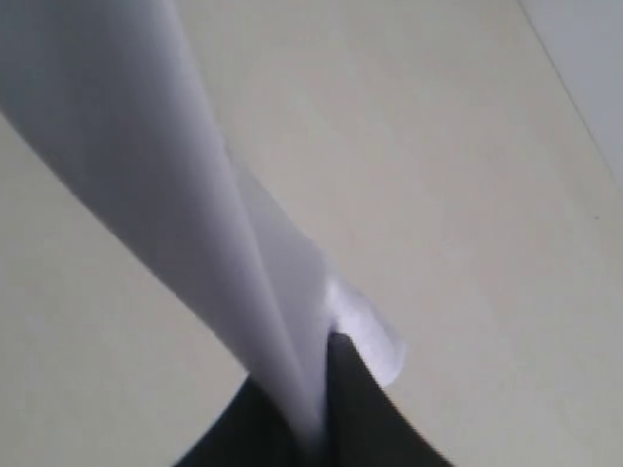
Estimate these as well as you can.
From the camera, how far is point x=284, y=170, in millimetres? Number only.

390

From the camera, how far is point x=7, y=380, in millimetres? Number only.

327

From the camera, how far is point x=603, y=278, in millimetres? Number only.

470

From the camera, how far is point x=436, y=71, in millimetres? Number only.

438

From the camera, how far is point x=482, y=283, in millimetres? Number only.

432

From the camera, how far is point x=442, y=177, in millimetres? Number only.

430

